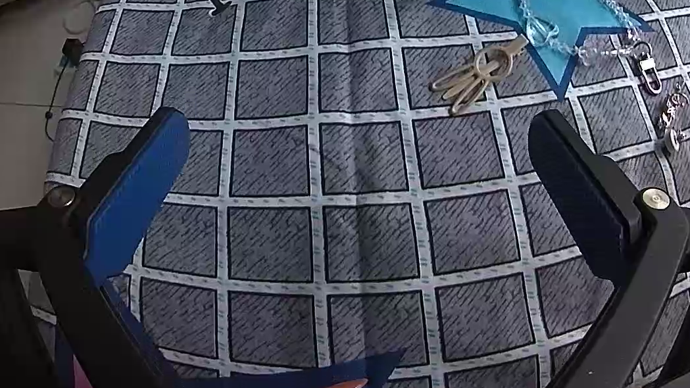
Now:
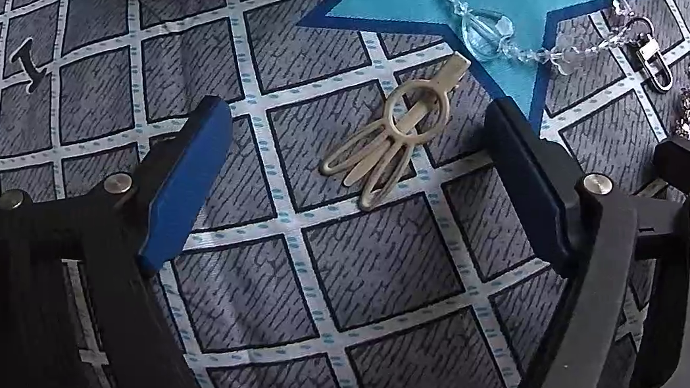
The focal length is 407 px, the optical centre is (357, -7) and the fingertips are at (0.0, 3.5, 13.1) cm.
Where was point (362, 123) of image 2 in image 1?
[458, 65]
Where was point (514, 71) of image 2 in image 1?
[554, 56]
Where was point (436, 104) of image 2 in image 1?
[504, 63]
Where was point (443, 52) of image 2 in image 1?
[513, 36]
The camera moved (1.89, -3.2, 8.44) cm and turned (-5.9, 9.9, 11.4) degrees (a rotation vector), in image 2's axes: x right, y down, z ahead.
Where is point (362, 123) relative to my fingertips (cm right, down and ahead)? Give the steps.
Match in image 1: (458, 65)
Lens distortion: small
With the camera's turn undone = (458, 65) rotated by (5.9, -9.9, -11.4) degrees = (393, 7)
Shift in y = 7 - 123 = -116 px
Pixels from centre = 7 - (-7) = 14 px
Depth = (focal length × move down - pixels from centre × move ahead) / shift = (407 × (-3.2) - 14 × 8.44) / (-116) = (-1302.4 - 118.16) / (-116) = -1420.56 / (-116) = 12.2 cm
Right of the camera = (x - centre x) × depth / focal length = (362 - 357) × 12.2 / 407 = 0.1 cm
Down from the camera = (y - centre y) × depth / focal length = (123 - (-7)) × 12.2 / 407 = 3.9 cm
Offset = (right, down, depth) - fingertips = (0.1, 3.9, 12.2) - (0.0, 3.5, 13.1) = (0.1, 0.4, -0.9) cm
Would closing now pinch that exact spot? yes
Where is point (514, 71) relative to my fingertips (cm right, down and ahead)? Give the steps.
Match in image 1: (554, 56)
Lens distortion: large, but it mostly cancels out here
With the camera's turn undone = (554, 56) rotated by (5.9, -9.9, -11.4) degrees = (476, -19)
Shift in y = -19 - 71 = -90 px
Pixels from centre = -19 - (-7) = -12 px
Depth = (focal length × move down - pixels from centre × move ahead) / shift = (407 × (-3.2) - (-12) × 8.44) / (-90) = (-1302.4 - (-101.28)) / (-90) = -1201.12 / (-90) = 13.3 cm
Right of the camera ≈ 5.5 cm
Down from the camera ≈ 2.7 cm
Offset = (right, down, depth) - fingertips = (5.5, 2.7, 13.3) - (0.0, 3.5, 13.1) = (5.5, -0.8, 0.2) cm
Would closing now pinch that exact spot? no
